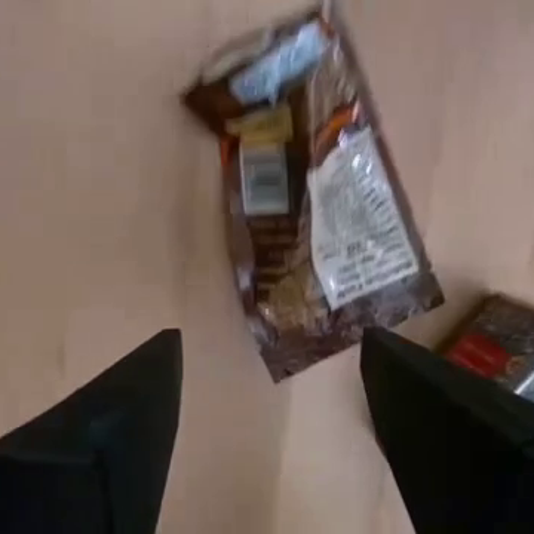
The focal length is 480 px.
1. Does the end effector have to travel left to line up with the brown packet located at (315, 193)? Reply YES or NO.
NO
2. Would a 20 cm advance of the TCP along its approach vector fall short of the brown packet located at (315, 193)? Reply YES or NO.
NO
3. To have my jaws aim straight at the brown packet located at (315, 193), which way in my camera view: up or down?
up
